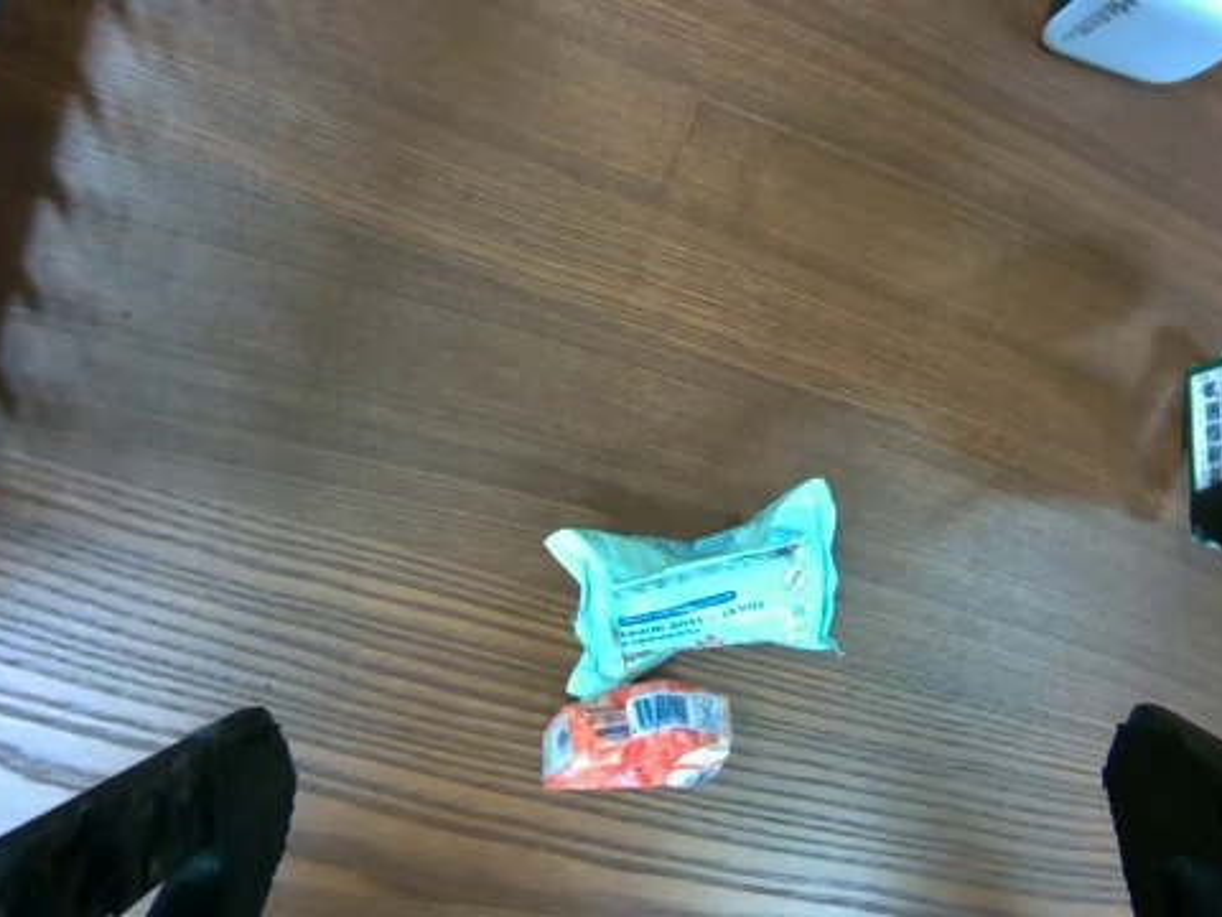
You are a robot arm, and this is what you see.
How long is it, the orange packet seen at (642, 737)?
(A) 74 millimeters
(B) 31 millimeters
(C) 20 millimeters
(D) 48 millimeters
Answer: A
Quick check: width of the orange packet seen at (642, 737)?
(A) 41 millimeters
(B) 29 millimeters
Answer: A
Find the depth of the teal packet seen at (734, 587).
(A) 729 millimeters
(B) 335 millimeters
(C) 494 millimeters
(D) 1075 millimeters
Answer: B
